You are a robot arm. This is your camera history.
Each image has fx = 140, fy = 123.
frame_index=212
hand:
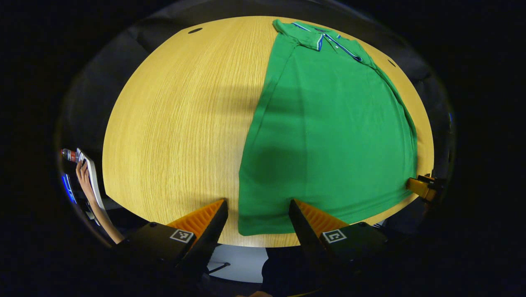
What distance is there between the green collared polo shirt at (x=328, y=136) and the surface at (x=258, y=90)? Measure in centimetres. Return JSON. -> {"value_cm": 11}
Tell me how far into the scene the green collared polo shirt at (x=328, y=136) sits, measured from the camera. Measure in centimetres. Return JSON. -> {"value_cm": 15}
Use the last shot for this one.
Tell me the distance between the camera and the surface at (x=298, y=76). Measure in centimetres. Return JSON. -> {"value_cm": 16}
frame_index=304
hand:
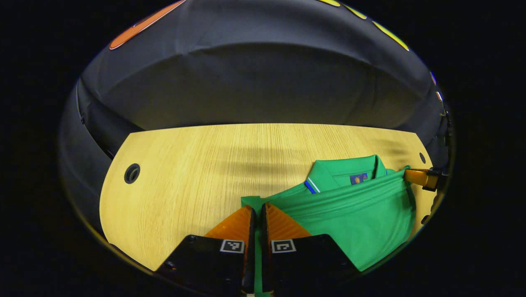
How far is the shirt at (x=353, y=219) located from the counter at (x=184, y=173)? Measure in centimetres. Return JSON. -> {"value_cm": 30}
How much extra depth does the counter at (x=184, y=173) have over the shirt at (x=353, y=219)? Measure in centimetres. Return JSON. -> {"value_cm": 7}
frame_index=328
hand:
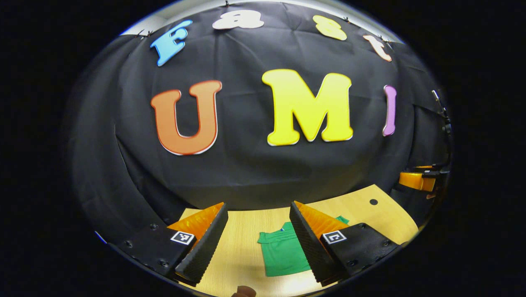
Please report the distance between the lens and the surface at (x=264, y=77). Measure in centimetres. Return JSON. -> {"value_cm": 36}
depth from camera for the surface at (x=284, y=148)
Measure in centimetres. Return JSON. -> {"value_cm": 43}
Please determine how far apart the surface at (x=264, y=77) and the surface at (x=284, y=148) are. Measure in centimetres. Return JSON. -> {"value_cm": 27}
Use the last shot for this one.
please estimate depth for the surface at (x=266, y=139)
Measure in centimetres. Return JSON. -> {"value_cm": 42}
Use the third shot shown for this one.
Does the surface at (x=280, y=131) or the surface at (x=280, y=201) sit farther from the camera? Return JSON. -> {"value": "surface at (x=280, y=201)"}
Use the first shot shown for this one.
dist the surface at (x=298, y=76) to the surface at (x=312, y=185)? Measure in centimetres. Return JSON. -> {"value_cm": 17}
